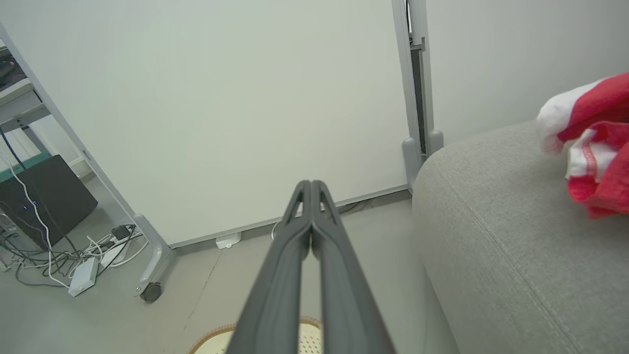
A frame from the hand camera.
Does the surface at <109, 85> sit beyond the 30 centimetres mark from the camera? Yes.
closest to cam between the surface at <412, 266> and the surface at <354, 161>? The surface at <412, 266>.
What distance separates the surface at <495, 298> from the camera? 23.0 centimetres.
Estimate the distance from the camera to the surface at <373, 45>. 59.4 centimetres.
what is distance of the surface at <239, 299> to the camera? 70.1 centimetres.
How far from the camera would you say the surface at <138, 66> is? 61.1 centimetres.
